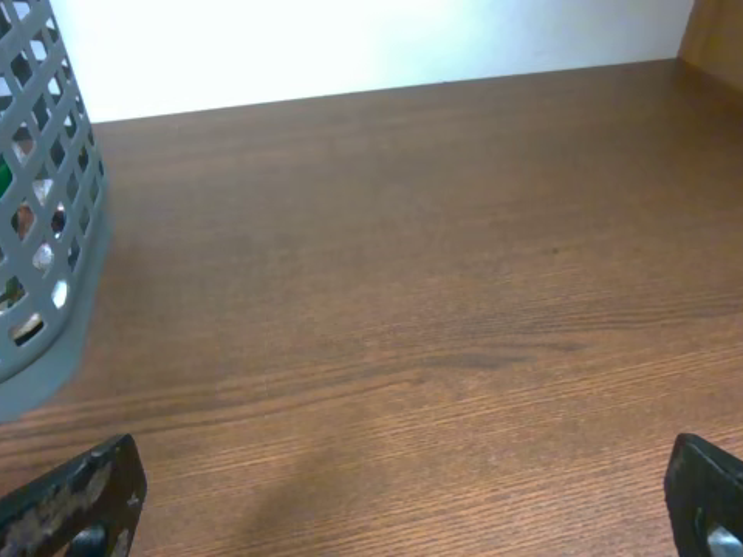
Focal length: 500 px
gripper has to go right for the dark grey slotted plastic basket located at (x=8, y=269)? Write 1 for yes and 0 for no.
0
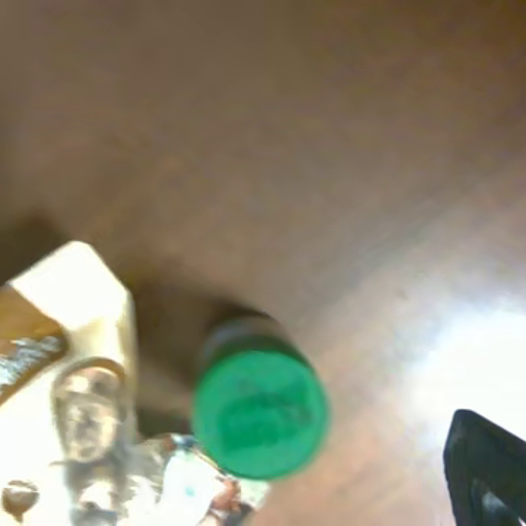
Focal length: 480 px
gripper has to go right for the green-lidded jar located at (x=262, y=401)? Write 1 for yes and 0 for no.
1
